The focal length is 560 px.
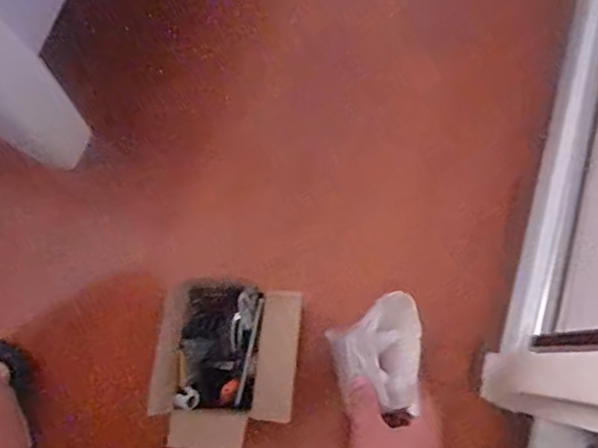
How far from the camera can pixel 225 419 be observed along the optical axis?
55.8cm

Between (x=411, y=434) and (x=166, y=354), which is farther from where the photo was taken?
(x=411, y=434)

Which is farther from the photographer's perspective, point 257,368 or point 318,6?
point 318,6

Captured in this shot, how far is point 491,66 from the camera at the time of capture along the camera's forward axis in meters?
0.95

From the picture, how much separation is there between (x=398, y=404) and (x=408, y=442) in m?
0.19

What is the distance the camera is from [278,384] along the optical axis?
1.869ft

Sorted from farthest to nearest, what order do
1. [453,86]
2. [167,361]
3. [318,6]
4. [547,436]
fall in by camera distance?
[453,86] → [318,6] → [547,436] → [167,361]

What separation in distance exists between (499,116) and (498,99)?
27mm

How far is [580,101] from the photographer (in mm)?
622

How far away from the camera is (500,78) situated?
95.5 cm

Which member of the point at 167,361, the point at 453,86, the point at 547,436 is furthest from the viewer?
the point at 453,86

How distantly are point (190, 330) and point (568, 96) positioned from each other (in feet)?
1.65

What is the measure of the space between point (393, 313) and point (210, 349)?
19.5cm

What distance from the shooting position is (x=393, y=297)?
1.661 feet

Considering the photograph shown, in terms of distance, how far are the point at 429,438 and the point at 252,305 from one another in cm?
28.3

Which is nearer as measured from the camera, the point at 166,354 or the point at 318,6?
the point at 166,354

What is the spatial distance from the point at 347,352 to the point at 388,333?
4.6 cm

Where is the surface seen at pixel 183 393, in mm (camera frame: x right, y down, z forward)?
(-116, 171, 570)

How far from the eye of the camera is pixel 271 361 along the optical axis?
0.57 meters

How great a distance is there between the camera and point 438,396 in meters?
0.68

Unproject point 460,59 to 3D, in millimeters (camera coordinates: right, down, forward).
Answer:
(274, -279, 945)

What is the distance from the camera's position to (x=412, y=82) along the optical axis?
89.8 centimetres

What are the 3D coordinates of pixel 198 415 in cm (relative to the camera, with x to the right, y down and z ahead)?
(-9.9, 18.9, 55.7)
